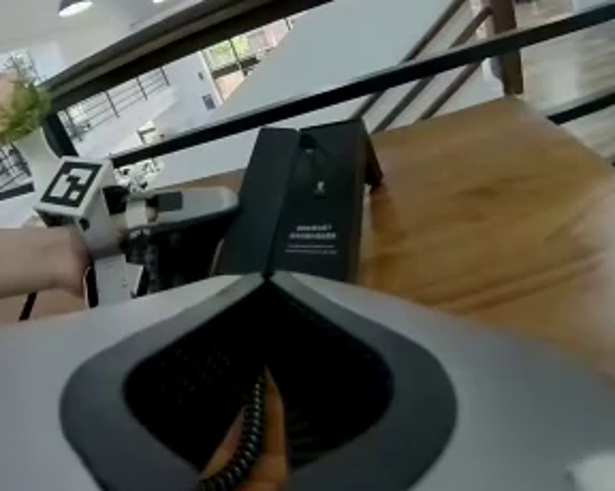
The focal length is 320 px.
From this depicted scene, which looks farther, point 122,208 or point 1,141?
point 1,141

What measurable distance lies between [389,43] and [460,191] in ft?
5.884

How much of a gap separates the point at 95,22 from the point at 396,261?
727.8cm

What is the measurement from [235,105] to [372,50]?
1.017 m

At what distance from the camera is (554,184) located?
35.6cm

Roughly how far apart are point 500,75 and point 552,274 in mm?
2108

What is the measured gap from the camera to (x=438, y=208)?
1.373 ft

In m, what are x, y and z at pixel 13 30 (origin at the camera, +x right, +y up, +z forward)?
(-5.153, 3.238, 3.373)

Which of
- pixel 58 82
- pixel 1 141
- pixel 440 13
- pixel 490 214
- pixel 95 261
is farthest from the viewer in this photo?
pixel 440 13

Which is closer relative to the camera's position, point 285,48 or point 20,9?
point 285,48

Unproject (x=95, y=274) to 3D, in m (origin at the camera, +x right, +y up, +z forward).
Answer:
(-0.188, -0.038, 0.270)

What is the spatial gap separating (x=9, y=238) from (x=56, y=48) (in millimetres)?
7011

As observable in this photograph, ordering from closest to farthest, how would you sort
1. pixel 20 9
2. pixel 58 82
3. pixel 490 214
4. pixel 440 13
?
1. pixel 490 214
2. pixel 58 82
3. pixel 440 13
4. pixel 20 9

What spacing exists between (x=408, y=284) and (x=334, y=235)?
109 mm

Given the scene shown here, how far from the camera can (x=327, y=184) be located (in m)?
0.346

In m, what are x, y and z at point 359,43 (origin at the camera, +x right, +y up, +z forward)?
(0.371, 1.240, 1.770)

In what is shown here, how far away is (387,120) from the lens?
6.355ft

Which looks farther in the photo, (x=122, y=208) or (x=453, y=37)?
(x=453, y=37)

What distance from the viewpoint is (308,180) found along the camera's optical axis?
352mm

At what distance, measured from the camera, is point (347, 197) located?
33.7 centimetres

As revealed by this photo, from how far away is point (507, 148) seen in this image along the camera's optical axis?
1.407 ft

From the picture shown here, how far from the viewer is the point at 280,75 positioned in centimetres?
193.6

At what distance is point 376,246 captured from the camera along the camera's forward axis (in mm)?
417
